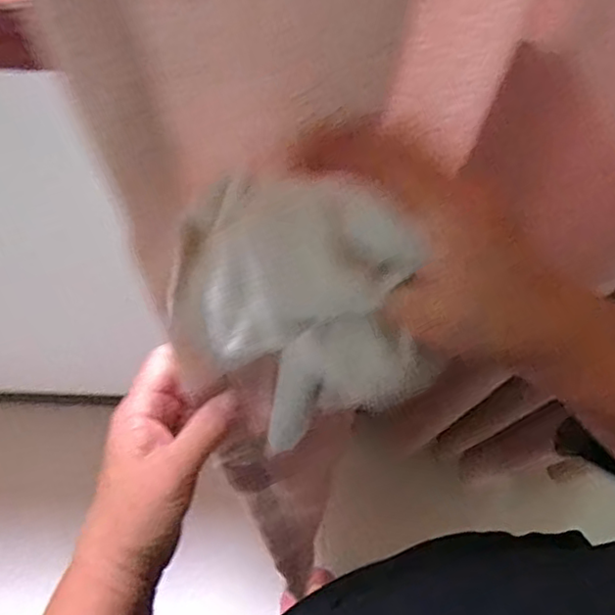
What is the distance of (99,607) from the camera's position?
12.48 inches

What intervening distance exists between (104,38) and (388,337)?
177 millimetres

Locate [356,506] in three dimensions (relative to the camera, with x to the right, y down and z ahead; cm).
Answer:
(10.2, 41.0, 130.7)

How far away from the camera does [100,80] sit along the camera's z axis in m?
0.211

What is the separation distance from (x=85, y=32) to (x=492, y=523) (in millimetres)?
1268

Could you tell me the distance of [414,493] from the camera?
1.338 metres

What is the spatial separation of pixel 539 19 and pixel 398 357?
0.239m

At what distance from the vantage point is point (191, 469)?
1.111ft

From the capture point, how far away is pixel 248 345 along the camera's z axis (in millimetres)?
272

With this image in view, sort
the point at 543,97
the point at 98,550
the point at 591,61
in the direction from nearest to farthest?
the point at 98,550 < the point at 591,61 < the point at 543,97

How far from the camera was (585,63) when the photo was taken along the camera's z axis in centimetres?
38.7

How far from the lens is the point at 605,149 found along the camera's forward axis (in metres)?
0.413

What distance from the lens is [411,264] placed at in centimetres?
27.8

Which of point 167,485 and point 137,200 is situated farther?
point 167,485

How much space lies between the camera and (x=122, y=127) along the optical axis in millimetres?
226

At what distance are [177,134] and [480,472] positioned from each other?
1.156 m

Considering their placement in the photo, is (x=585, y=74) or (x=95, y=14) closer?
(x=95, y=14)

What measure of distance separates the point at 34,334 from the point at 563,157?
121.3 cm

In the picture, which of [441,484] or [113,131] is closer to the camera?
[113,131]

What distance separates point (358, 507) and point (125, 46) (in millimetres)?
1214

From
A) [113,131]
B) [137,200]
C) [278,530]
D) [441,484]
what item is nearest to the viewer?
[113,131]

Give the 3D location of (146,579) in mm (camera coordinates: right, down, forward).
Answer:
(-86, 144, 338)

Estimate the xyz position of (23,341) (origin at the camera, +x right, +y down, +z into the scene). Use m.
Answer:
(-0.608, 0.072, 1.362)
